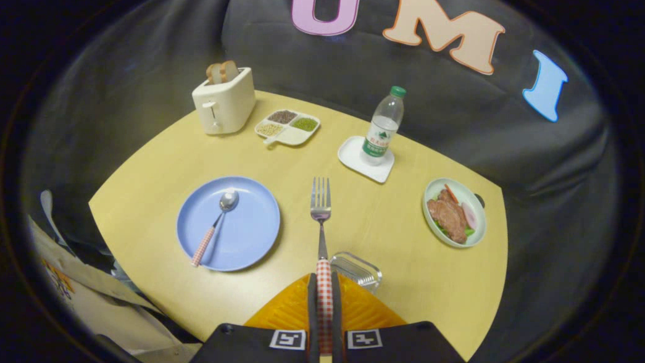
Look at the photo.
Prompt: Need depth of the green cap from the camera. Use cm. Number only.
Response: 35.4

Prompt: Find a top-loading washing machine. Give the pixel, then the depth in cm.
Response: Top-loading washing machine not visible

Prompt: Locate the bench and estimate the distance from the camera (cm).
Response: Bench not visible

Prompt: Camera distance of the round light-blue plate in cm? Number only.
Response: 36.2

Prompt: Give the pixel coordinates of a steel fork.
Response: (320, 216)

